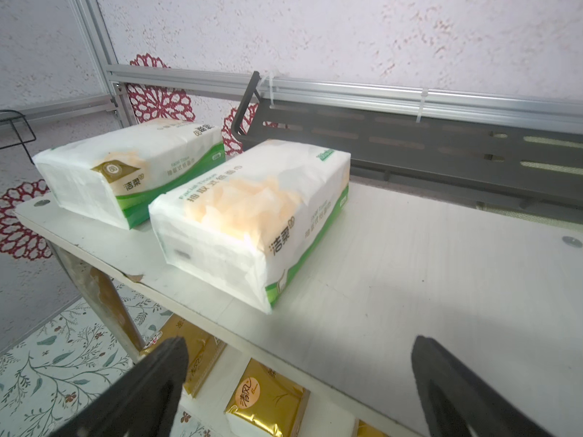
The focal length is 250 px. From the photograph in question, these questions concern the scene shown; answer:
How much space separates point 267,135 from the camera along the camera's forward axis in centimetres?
40.7

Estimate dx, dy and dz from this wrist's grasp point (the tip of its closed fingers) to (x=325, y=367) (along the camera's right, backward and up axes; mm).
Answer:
(14, -30, -22)

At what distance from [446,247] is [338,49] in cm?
32.6

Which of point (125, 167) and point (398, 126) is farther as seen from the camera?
point (398, 126)

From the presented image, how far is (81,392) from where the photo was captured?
44.6cm

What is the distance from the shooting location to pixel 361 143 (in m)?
0.35

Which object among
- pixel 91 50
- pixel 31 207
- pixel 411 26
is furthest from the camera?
pixel 91 50

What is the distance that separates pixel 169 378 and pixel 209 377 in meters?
0.37

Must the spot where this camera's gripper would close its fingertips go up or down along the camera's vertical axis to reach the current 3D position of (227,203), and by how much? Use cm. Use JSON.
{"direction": "up", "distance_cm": 5.7}

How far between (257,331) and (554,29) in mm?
438

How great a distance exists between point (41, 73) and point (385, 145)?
26.56 inches

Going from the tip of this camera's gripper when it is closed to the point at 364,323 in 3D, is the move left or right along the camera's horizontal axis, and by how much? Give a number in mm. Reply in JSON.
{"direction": "right", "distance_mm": 40}

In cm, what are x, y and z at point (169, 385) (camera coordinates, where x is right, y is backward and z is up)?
(-4.4, -9.0, -5.6)

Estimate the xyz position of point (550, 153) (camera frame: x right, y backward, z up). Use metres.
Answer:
(0.309, -0.279, 0.072)

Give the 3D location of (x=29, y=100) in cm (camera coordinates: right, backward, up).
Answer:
(-51.6, -49.3, 21.7)

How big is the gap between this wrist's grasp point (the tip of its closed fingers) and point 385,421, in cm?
5.5

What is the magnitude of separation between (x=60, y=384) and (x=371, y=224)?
1.990 feet

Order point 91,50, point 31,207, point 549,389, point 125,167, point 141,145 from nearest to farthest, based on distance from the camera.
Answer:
point 549,389 < point 125,167 < point 141,145 < point 31,207 < point 91,50

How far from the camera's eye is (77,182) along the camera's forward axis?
0.663ft

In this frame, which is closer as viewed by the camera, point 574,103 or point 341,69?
point 574,103

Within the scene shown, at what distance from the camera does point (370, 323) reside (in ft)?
0.48

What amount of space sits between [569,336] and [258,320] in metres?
0.18

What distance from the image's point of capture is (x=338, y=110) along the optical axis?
37.8 cm

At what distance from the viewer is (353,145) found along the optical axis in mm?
355

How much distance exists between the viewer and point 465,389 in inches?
2.67

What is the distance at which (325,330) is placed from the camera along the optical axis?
0.14 m

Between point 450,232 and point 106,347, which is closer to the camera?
point 450,232
